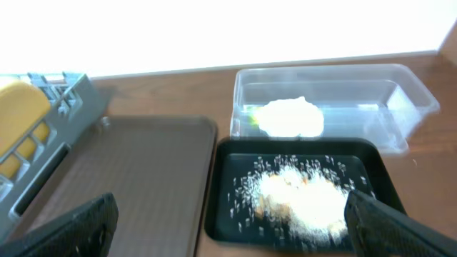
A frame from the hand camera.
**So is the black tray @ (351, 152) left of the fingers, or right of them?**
right

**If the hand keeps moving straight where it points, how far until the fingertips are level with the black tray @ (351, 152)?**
Roughly 0.288 m ahead of the tips.

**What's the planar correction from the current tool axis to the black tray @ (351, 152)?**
You'd move 0.223 m to the right and 0.141 m down.

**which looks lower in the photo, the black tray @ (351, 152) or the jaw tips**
In the photo, the jaw tips appear lower than the black tray @ (351, 152).

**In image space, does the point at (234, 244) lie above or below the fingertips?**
In the picture, the point at (234, 244) is below the fingertips.

